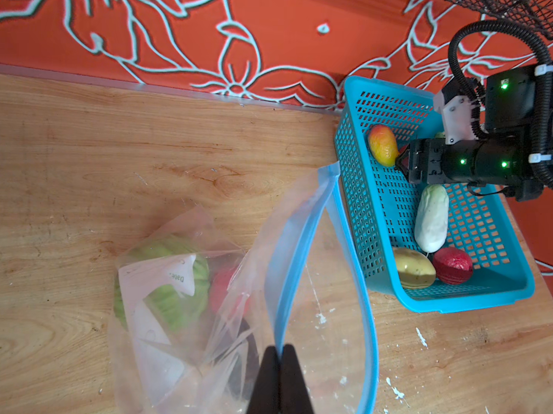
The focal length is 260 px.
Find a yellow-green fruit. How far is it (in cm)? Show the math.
Pixel: (381, 139)
Edges: (376, 125), (390, 166)
Size in the image = sqrt((390 - 376)**2 + (166 - 125)**2) = 43 px
True size ~ 8.0 cm
Distance from the camera = focal length * true size / size in the image = 260 * 8.0 / 43 = 48.4 cm
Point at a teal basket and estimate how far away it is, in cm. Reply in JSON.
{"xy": [401, 112], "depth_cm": 49.7}
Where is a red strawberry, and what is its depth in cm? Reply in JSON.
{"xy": [452, 262], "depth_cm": 41.8}
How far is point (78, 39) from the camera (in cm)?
36.6
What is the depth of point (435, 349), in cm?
41.0
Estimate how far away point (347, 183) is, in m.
0.443
